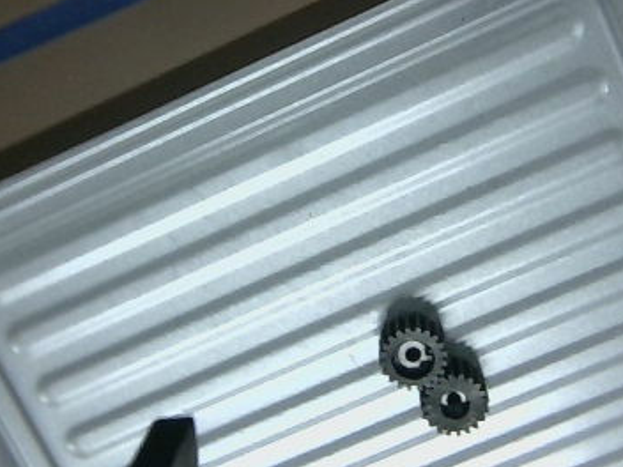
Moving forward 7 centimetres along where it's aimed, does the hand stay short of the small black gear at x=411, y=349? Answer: Yes.
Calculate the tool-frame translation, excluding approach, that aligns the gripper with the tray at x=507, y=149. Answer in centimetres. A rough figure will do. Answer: 3 to the right; 4 up
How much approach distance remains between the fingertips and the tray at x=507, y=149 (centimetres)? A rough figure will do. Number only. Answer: 10
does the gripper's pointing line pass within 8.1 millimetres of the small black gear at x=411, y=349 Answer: No.
